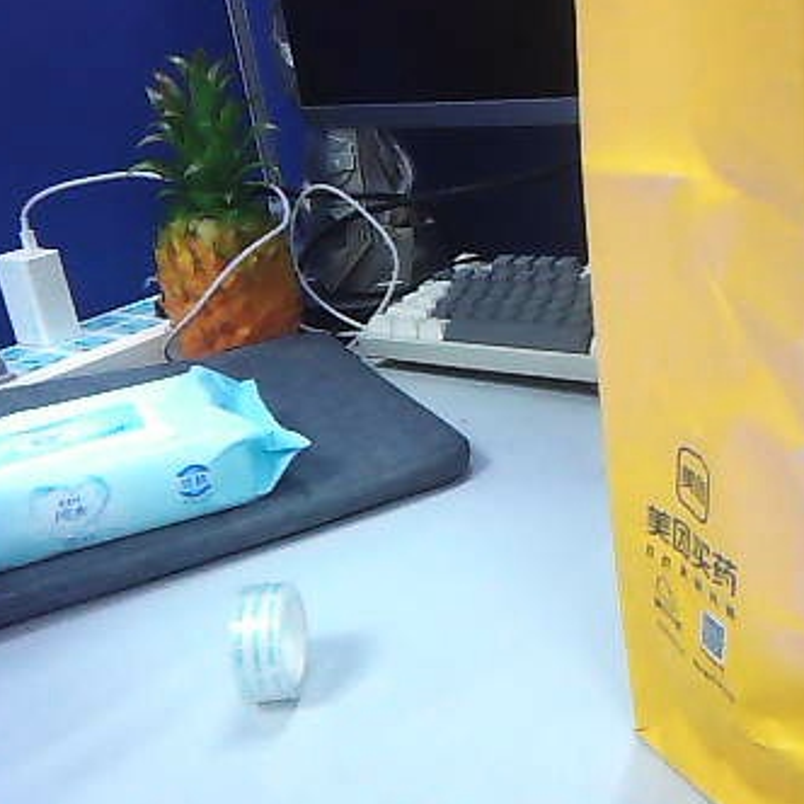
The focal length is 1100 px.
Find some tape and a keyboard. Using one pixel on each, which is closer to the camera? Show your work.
Tape: at (267, 630), depth: about 43.0 cm
Keyboard: at (517, 313), depth: about 76.0 cm
Compare the depths: 43.0 < 76.0
Closer to the camera: tape
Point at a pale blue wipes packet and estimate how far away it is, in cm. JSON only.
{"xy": [25, 485], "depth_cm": 51.6}
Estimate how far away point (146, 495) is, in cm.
53.7
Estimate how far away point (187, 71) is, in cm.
76.9
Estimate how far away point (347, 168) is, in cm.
84.3
